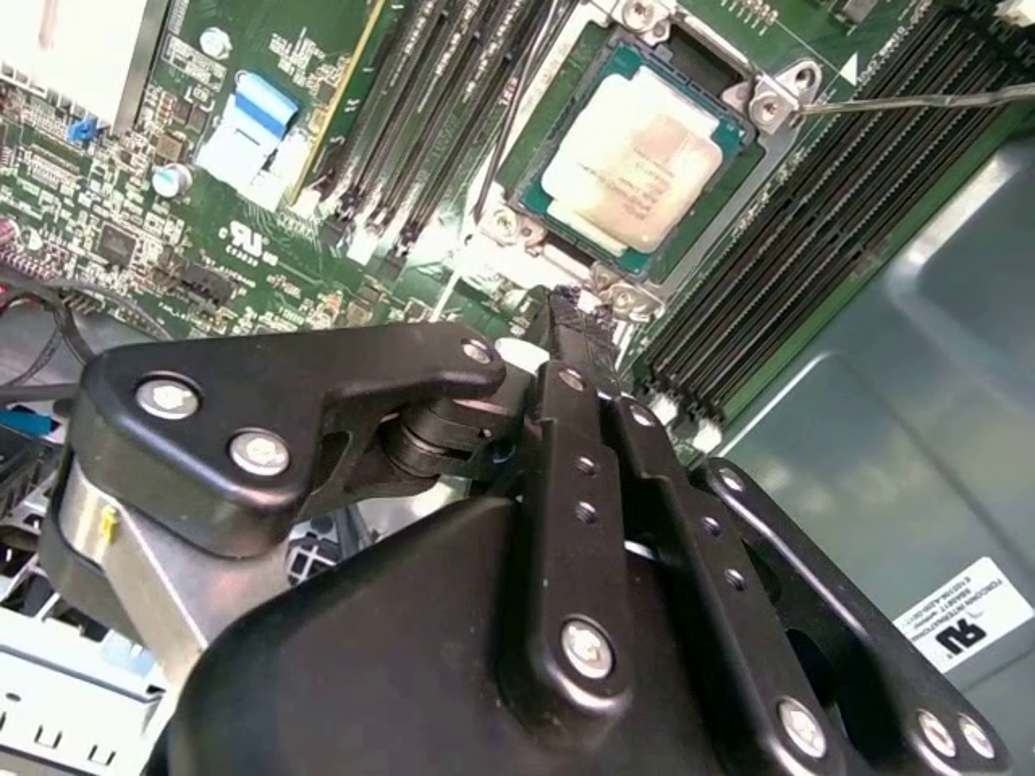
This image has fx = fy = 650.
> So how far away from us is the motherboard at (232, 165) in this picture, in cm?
19.4
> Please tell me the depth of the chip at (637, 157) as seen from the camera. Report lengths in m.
0.188
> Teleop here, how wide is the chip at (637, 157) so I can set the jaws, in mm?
44
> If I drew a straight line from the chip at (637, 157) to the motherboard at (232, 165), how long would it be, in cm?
12.2
